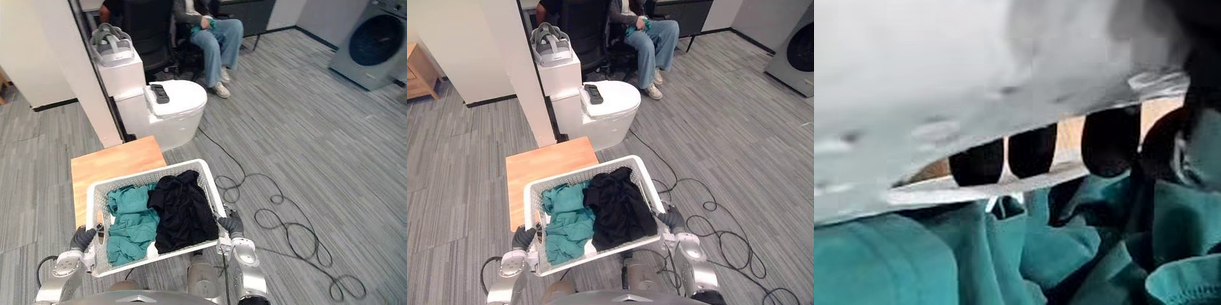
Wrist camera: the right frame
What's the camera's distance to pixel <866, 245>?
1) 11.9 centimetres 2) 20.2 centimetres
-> 1
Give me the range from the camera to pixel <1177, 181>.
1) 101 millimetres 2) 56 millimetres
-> 1
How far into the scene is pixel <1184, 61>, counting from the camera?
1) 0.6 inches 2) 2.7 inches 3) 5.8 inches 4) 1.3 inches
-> 2
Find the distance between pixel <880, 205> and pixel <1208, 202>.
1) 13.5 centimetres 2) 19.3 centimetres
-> 1
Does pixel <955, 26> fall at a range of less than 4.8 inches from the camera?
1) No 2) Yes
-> 2
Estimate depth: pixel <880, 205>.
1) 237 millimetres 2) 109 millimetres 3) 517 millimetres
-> 2
